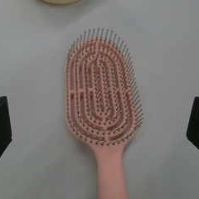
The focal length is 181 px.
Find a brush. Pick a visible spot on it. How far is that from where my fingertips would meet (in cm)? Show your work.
Where the fingertips would meet: pixel (95, 102), depth: about 11.2 cm
Brush: pixel (102, 103), depth: about 18.2 cm
Forward = object depth - fingertip depth = 18.2 - 11.2 = 7.0 cm
Right of the fingertips: about 1.3 cm
Down from the fingertips: about 0.2 cm
Straight-line distance = sqrt(forward^2 + right^2 + down^2) = sqrt(7.0^2 + 1.3^2 + 0.2^2) = 7.1 cm
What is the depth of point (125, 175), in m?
0.16
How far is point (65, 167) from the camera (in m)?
0.17
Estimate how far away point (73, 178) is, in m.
0.16
